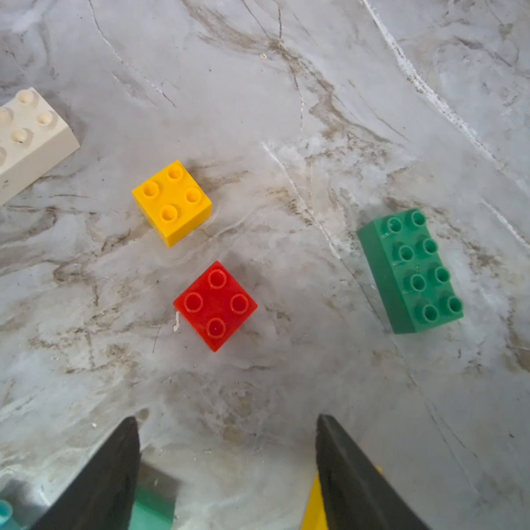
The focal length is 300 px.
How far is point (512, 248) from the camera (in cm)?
20.3
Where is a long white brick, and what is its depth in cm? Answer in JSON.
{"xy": [2, 149], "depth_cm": 15.5}
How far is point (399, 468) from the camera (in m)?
0.161
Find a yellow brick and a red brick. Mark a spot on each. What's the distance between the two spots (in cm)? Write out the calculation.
Yellow brick: at (172, 201), depth ≈ 16.2 cm
Red brick: at (216, 305), depth ≈ 15.1 cm
Difference in the image plane ≈ 5.7 cm
Depth difference = 16.2 − 15.1 = 1.1 cm
Distance = √(difference in the image plane² + depth difference²) = √(5.7² + 1.1²) = 5.8 cm
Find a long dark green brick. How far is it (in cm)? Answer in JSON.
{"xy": [410, 271], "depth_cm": 16.9}
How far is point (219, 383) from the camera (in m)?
0.161
